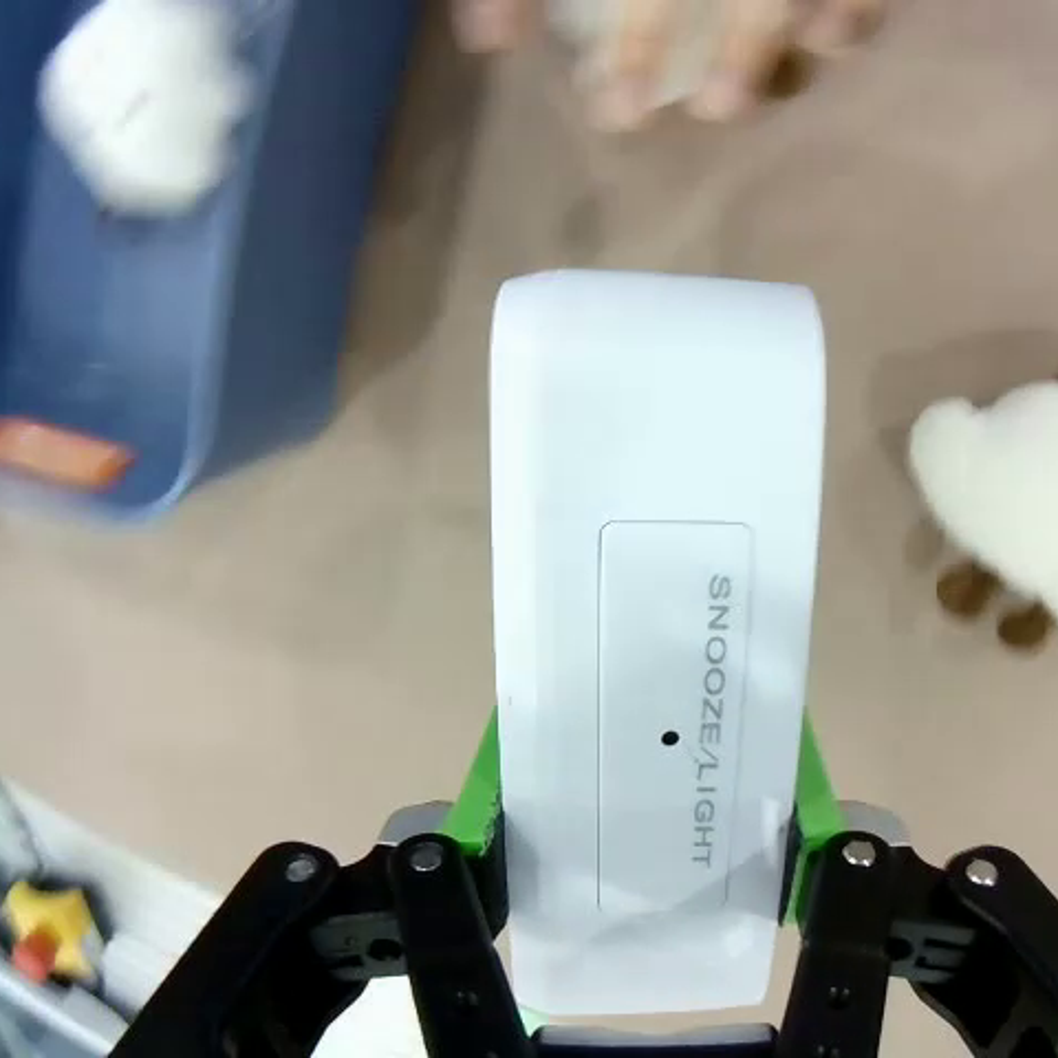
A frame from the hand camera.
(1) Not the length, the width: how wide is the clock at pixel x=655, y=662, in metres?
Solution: 0.044 metres
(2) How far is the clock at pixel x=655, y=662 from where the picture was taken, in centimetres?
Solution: 11.0 centimetres
